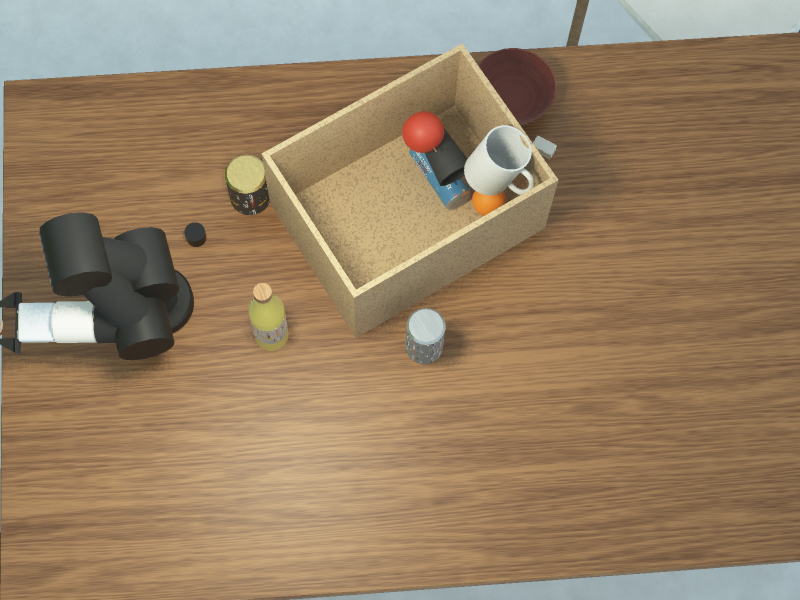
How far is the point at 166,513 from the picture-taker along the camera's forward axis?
2615 mm

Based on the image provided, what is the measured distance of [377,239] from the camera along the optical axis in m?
2.778

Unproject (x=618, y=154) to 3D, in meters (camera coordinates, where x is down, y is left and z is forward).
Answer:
(-0.268, -0.402, 2.842)

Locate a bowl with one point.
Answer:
[521,82]

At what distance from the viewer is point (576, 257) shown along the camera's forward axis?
2.776 metres

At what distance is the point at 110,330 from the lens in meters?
2.541

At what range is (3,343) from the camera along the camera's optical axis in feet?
8.416

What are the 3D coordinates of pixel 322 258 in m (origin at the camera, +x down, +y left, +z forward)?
(-0.070, 0.130, 2.592)

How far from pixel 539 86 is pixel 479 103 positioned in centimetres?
19.6

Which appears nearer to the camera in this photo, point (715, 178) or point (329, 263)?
point (329, 263)

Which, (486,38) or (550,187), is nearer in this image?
(550,187)

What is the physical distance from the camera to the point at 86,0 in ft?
13.007

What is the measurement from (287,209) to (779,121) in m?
0.940

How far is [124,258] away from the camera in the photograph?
2.466 metres

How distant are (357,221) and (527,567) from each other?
68.7 cm

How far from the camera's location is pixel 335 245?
2.773 m

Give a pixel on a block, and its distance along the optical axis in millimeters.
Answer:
(544,147), 2822 millimeters

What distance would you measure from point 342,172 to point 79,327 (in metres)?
0.577

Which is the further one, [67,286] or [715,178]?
[715,178]
